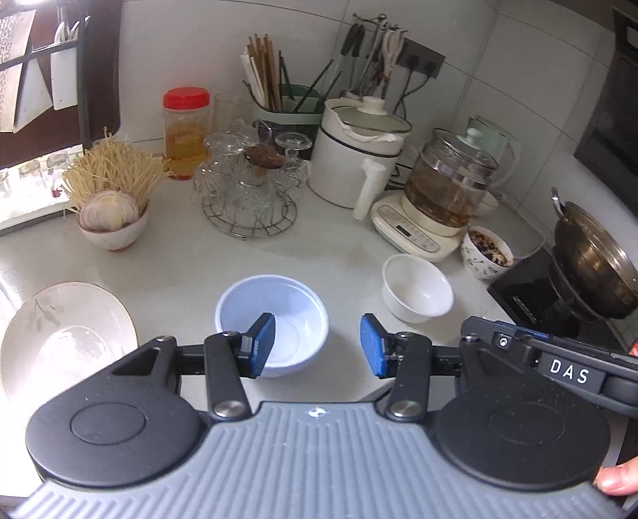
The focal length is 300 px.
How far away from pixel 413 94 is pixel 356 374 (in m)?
0.849

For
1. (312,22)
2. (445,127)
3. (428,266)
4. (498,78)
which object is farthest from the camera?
(445,127)

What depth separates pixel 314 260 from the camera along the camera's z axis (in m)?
0.473

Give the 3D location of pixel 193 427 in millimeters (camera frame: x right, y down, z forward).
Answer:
(-26, 37, 50)

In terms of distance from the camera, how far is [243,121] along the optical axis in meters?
0.502

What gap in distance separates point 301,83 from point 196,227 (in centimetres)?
42.9

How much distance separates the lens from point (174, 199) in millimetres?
492

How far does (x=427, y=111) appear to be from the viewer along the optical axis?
3.005 feet

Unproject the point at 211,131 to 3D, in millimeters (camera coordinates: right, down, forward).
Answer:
(-215, -237, 536)

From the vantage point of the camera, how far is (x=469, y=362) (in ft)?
0.264

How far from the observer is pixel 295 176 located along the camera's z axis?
1.619ft

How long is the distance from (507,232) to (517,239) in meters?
0.042

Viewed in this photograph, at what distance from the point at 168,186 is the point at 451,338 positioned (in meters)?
0.571

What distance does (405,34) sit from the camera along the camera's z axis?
65.1 centimetres

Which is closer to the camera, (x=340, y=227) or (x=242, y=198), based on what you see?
(x=242, y=198)

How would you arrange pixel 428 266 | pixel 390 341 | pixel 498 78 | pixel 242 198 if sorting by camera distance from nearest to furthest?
pixel 390 341 → pixel 242 198 → pixel 428 266 → pixel 498 78

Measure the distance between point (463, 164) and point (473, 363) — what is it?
0.478 m

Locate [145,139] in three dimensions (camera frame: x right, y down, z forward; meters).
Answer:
(-0.370, -0.237, 0.528)

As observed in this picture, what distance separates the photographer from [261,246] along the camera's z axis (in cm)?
46.5

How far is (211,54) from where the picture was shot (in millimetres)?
477

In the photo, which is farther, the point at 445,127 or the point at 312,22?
the point at 445,127

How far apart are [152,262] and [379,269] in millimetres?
361

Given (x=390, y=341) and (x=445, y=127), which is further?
(x=445, y=127)
